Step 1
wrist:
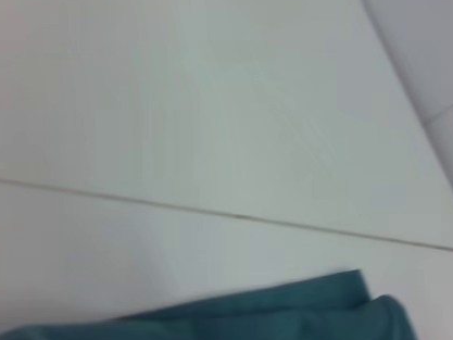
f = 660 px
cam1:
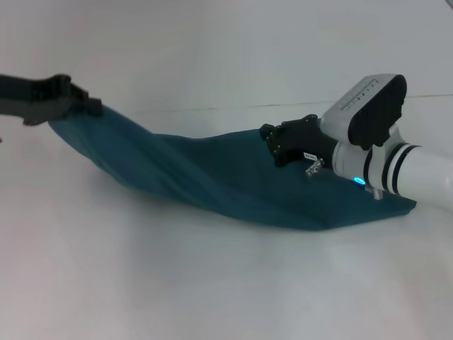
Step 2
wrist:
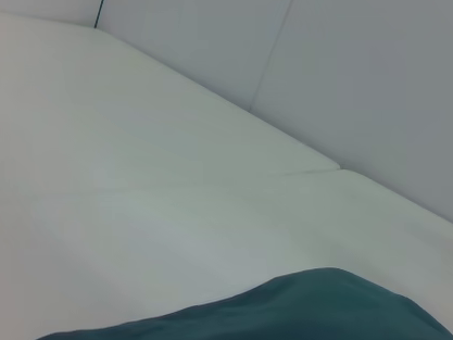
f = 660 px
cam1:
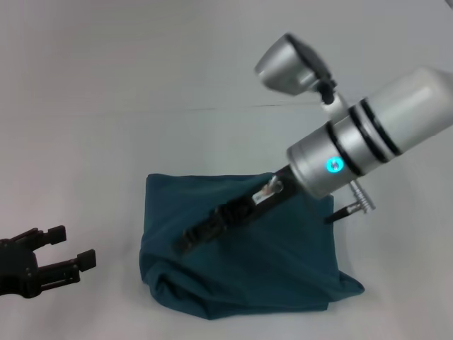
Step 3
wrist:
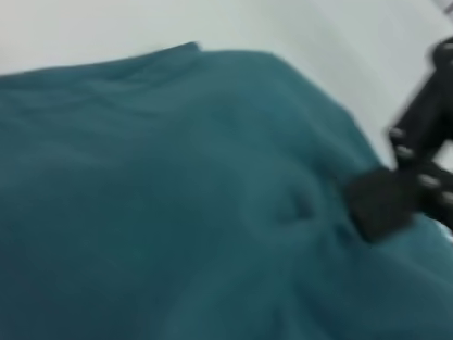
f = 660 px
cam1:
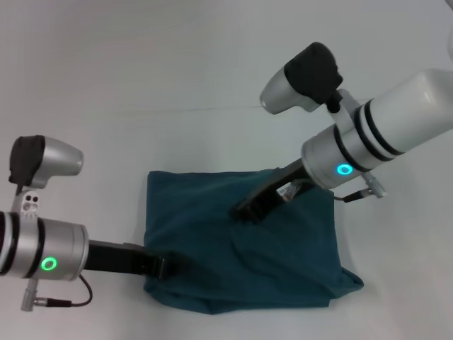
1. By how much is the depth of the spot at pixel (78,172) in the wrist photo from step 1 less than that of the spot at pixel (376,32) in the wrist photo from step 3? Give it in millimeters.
144 millimetres
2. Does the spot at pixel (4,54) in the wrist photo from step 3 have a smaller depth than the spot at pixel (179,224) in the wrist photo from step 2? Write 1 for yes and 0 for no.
1
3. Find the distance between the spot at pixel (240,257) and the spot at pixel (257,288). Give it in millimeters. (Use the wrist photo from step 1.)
27 millimetres
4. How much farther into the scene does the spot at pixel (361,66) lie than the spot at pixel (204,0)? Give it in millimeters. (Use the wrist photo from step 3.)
88 millimetres
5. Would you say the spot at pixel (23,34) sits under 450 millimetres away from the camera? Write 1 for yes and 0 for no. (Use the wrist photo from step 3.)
1
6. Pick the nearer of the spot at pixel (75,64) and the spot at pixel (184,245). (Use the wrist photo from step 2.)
the spot at pixel (184,245)
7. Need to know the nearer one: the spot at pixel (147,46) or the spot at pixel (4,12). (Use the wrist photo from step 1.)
the spot at pixel (4,12)
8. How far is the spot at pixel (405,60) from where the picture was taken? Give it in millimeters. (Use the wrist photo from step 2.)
940 millimetres
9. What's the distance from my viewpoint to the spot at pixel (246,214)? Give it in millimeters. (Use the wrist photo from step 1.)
565 millimetres
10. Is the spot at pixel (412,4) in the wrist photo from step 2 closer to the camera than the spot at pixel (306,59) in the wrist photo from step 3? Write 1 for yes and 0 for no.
0
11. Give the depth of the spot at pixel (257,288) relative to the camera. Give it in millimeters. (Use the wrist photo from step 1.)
522 millimetres
